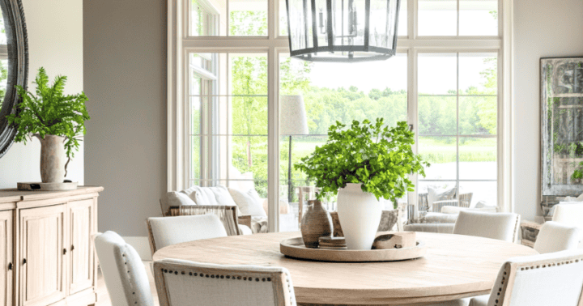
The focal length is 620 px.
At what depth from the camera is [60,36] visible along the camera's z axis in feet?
16.9

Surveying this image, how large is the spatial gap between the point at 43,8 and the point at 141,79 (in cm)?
194

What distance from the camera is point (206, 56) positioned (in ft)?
22.6

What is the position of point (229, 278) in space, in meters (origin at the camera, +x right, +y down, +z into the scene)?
(-0.17, 0.35, 1.76)

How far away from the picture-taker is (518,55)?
20.9 ft

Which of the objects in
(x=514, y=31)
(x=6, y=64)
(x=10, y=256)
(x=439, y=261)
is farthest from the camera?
(x=514, y=31)

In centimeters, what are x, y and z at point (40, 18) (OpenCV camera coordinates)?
(-191, -102, 489)

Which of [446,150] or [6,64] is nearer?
[6,64]

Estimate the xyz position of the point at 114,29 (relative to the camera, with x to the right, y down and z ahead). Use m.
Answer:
(-1.89, -1.32, 6.84)

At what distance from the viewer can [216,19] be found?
6.84 metres

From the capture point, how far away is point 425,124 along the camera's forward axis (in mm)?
6605

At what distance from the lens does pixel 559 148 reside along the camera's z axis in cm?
625

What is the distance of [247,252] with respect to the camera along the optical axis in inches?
107

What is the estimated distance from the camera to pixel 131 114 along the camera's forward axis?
6832 millimetres

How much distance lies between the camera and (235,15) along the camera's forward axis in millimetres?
6824

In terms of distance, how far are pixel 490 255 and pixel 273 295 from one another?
1.23 metres

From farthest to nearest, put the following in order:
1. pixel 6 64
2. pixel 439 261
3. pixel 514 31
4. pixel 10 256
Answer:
pixel 514 31
pixel 6 64
pixel 10 256
pixel 439 261

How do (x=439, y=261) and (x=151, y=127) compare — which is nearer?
(x=439, y=261)

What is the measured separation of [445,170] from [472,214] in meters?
2.87

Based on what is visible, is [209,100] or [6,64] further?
[209,100]

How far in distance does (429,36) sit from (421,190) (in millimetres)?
1644

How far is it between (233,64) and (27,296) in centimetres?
370

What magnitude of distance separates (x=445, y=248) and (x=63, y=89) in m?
3.17
